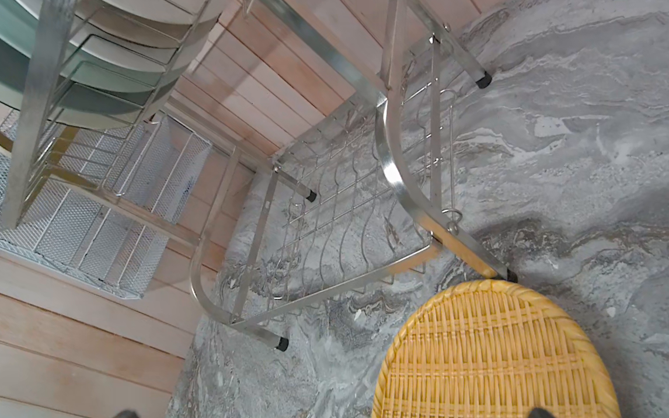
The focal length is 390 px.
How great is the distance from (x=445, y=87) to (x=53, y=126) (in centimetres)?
41.3

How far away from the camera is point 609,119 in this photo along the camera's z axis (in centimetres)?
30.7

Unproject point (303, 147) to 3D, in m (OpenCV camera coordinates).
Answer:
(-0.063, -0.115, 0.779)

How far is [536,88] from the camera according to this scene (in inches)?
14.94

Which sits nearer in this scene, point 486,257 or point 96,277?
point 486,257

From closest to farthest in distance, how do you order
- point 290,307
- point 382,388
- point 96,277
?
1. point 382,388
2. point 290,307
3. point 96,277

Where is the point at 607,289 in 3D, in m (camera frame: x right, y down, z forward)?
(0.176, 0.049, 0.256)

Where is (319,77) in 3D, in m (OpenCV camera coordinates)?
(-0.030, -0.227, 0.722)

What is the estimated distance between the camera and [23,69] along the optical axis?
233mm

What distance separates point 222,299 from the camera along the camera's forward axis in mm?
755

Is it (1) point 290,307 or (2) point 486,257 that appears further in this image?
(1) point 290,307

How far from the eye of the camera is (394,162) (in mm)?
253

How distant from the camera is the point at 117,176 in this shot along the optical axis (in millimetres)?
690

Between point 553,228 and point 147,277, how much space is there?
2.117 ft

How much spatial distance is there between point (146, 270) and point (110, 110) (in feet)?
1.55

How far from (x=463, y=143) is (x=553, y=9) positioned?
158 mm

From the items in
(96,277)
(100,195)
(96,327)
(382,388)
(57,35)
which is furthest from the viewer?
(96,327)

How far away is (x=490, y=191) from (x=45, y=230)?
650 mm

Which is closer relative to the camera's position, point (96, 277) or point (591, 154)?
point (591, 154)

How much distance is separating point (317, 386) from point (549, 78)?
376 millimetres

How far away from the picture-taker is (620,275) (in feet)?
0.83

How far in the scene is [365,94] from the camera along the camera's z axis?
27.3 cm

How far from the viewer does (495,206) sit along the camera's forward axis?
1.165 feet
